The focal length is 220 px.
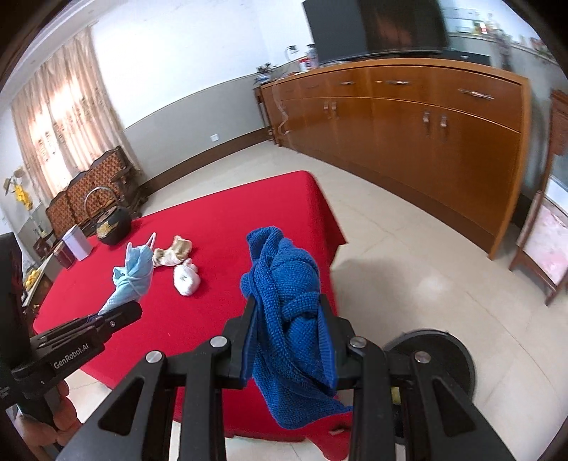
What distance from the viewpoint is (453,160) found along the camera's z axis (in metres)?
0.66

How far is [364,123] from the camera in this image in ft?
3.40

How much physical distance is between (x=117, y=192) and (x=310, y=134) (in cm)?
226.8

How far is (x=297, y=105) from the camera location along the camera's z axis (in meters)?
1.55

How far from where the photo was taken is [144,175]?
233.7cm

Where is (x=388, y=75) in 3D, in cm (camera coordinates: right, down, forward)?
(47.2, -77.8, 69.4)

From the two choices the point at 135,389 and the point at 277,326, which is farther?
the point at 277,326

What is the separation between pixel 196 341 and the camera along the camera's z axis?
0.786 feet

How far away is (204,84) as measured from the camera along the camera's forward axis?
202.2 cm

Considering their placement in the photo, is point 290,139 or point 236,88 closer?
point 290,139

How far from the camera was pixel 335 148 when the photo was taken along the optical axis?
4.742ft

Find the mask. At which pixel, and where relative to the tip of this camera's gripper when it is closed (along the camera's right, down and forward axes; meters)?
(131,275), offset (-0.134, -0.010, 0.024)

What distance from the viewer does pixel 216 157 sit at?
2637 mm

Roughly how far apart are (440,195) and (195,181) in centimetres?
228.3

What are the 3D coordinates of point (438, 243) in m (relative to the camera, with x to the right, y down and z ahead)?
(0.683, -0.004, 0.808)

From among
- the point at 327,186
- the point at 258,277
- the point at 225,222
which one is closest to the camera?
the point at 258,277

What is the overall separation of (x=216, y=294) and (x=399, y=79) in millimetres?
1067

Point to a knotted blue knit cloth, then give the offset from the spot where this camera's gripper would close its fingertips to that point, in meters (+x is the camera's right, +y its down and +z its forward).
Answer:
[284, 305], offset (-0.002, -0.005, -0.019)

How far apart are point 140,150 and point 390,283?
2.96 meters

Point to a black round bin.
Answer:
(440,357)
